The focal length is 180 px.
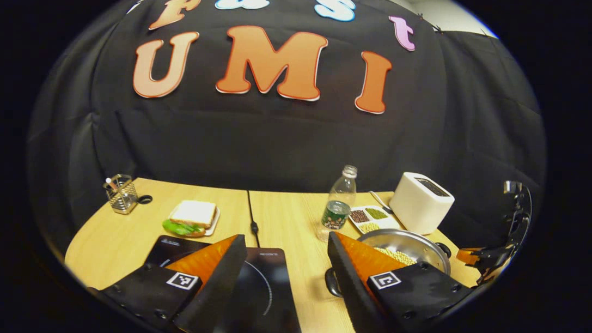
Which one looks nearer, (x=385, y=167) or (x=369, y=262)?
(x=369, y=262)

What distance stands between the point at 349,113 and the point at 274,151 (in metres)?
0.354

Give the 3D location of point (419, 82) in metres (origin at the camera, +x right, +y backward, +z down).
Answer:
(0.674, -0.650, -0.494)

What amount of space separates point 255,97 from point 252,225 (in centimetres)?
46.9

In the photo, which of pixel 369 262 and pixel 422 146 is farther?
pixel 422 146

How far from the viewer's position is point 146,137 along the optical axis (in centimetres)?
52.3

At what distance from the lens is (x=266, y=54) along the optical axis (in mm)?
493

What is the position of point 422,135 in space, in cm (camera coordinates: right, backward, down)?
(72.6, -78.8, -19.0)

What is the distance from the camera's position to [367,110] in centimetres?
66.9

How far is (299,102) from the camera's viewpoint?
596 millimetres

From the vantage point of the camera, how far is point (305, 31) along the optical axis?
0.472 meters

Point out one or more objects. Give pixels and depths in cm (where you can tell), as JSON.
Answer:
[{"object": "induction cooktop", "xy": [261, 300]}, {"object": "wooden bench", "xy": [288, 218], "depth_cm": 50.2}]

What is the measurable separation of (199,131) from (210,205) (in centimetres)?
32.8

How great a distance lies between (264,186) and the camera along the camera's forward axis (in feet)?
2.363

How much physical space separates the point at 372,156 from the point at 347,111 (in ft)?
0.919

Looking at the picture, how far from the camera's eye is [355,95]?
626 mm

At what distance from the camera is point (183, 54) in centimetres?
42.3

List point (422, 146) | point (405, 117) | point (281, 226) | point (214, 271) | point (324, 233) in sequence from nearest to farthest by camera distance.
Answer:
point (214, 271)
point (324, 233)
point (281, 226)
point (405, 117)
point (422, 146)
